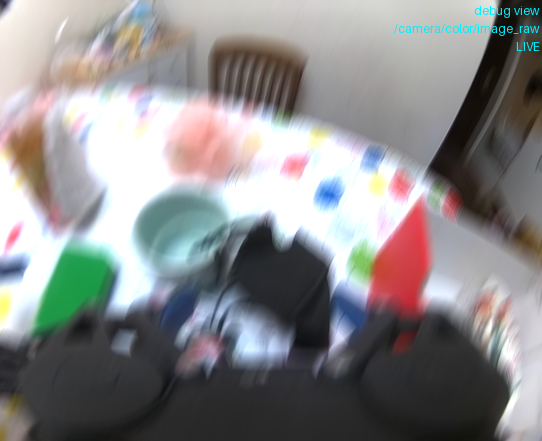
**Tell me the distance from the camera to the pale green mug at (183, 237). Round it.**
25 cm

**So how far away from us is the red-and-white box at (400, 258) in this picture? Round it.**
21 cm

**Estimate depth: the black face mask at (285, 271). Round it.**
20 cm

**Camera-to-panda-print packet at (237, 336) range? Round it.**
19 cm

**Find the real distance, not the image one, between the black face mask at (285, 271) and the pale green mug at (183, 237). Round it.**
11 cm

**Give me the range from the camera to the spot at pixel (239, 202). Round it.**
31 cm

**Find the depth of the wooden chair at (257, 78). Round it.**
96 cm

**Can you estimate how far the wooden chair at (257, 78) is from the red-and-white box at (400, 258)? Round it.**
104 cm

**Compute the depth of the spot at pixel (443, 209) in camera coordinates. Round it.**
20 cm

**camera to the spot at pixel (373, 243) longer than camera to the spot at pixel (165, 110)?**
no

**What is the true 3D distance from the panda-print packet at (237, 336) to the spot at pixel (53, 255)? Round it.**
25 cm

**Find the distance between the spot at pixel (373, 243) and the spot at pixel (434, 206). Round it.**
11 cm

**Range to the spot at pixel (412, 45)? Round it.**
65 cm

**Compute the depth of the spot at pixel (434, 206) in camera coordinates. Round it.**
20 cm

